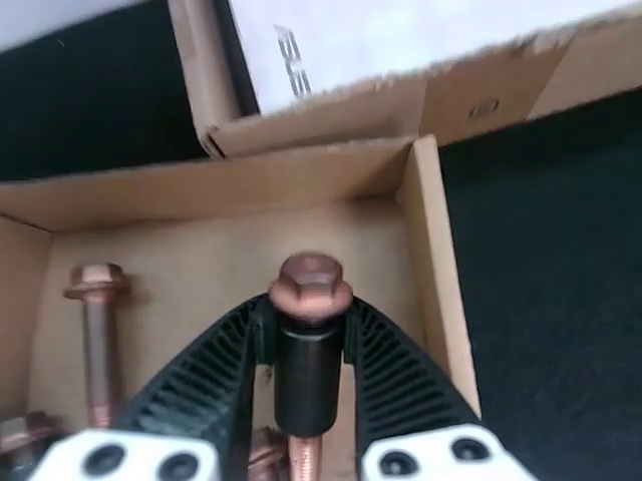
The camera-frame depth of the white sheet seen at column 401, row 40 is 0.142 m.
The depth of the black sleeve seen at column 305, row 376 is 0.120 m.
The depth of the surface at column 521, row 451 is 0.145 m.
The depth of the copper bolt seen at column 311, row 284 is 0.115 m.
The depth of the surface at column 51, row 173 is 0.214 m.
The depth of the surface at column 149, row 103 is 0.213 m.
